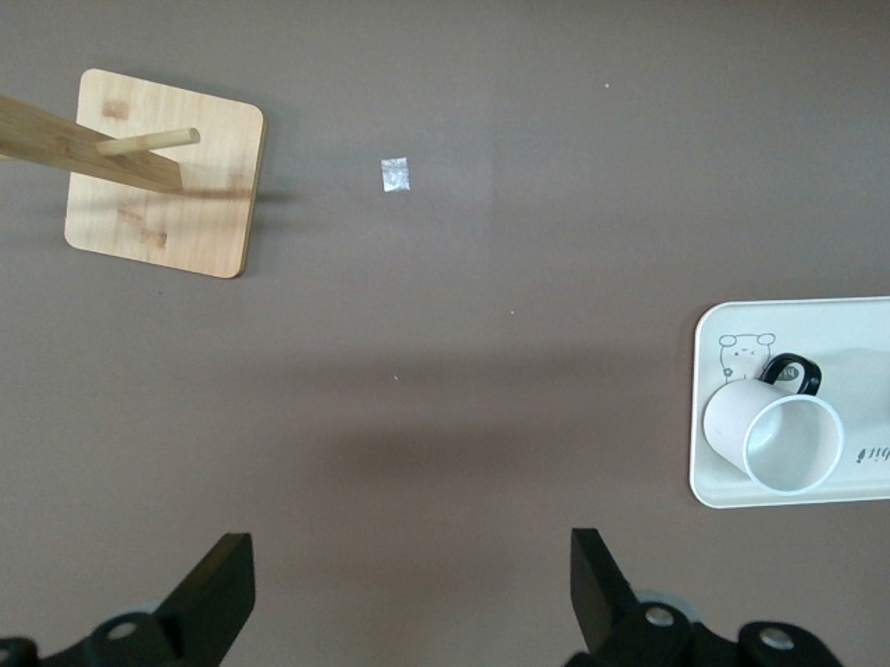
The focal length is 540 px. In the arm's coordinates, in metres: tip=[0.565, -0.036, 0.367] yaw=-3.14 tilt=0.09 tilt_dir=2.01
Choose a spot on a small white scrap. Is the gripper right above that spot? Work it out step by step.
Small white scrap: at (394, 167)
Going straight down, the gripper lands at: (424, 340)
Offset right in the picture ≈ -0.026 m
Offset up in the picture ≈ 0.164 m
Picture right, in the arm's axes = (cos(yaw), sin(yaw)) = (cos(-3.14), sin(-3.14)) = (-1.000, -0.002)
Picture up, in the arm's axes = (-sin(yaw), cos(yaw)) = (0.002, -1.000)
Move = offset right × picture right + offset up × picture up = -0.026 × (-1.000, -0.002) + 0.164 × (0.002, -1.000) = (0.026, -0.164) m
New position = tip + move = (0.565, -0.036) + (0.026, -0.164) = (0.591, -0.200) m
Length of the move = √(0.026² + (-0.164)²) = 0.166 m
Lined up (within 0.02 m)? 0.166 ≥ 0.02, so no
